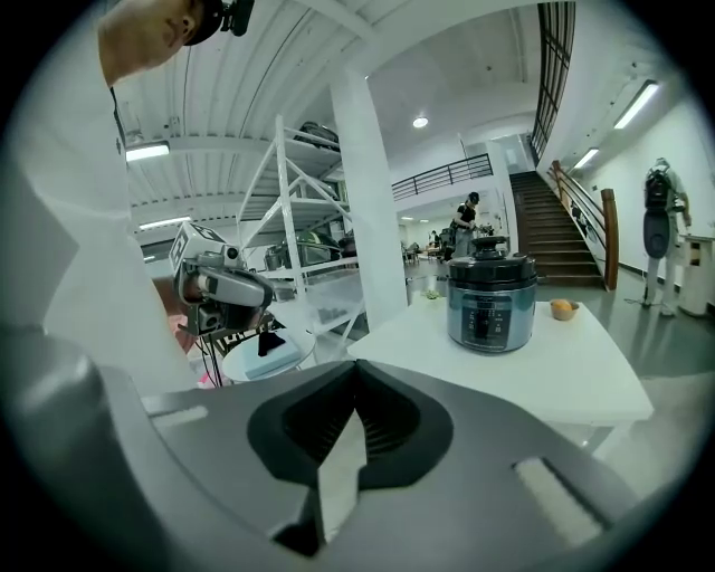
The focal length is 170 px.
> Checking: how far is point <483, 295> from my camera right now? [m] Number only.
0.325
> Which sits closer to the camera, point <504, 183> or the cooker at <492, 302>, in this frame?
cooker at <492, 302>
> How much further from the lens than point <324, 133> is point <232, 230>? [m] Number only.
3.649
